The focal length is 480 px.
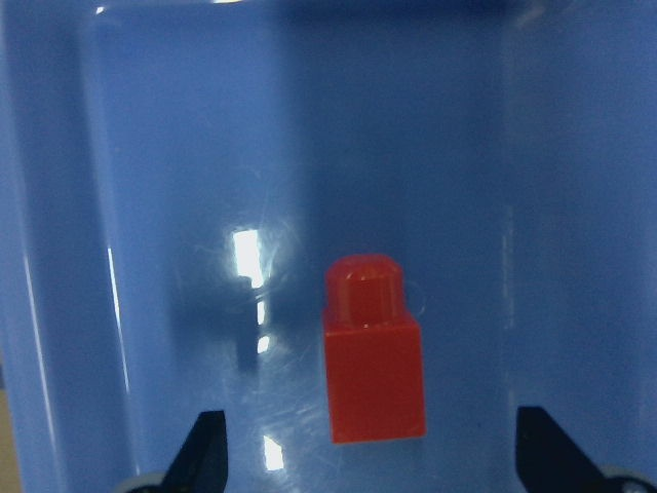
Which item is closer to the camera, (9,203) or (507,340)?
(9,203)

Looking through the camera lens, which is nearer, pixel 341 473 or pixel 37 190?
pixel 37 190

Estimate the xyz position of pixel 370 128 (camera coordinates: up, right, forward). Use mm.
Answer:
(43, 14, 172)

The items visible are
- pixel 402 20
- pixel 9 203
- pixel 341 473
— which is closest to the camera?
pixel 9 203

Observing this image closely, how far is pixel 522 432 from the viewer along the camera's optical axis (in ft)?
0.463

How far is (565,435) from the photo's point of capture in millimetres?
125

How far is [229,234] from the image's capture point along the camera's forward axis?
0.569 ft

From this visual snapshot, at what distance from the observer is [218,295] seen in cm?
17.6

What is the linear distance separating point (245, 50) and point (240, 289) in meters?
0.085

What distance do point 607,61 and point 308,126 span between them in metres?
0.112

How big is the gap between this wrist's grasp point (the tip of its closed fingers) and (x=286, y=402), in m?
0.038

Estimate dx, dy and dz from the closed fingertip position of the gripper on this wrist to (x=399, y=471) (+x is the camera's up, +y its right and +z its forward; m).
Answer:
(-0.032, 0.015, 0.031)

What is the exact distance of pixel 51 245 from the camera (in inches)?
5.94

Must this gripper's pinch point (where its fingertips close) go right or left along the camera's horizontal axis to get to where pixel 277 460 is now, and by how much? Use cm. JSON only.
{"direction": "left", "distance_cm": 3.3}

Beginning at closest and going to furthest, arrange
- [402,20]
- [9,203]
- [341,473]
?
[9,203] < [402,20] < [341,473]

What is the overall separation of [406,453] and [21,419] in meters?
0.137

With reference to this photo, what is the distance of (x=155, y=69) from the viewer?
0.539 feet

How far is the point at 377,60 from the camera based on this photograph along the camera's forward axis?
16.8cm

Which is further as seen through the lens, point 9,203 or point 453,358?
point 453,358

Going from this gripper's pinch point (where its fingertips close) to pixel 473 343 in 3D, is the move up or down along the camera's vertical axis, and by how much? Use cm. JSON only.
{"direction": "up", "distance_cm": 2.0}

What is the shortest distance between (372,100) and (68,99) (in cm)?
10.3

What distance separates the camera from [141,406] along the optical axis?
18.0cm

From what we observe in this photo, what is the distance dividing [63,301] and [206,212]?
0.055 meters

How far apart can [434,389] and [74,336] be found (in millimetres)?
132

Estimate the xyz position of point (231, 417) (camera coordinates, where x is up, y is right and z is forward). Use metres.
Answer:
(-0.065, -0.038, 0.183)

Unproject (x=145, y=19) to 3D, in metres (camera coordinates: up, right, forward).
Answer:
(0.078, -0.063, 0.162)

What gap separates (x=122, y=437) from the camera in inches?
7.03
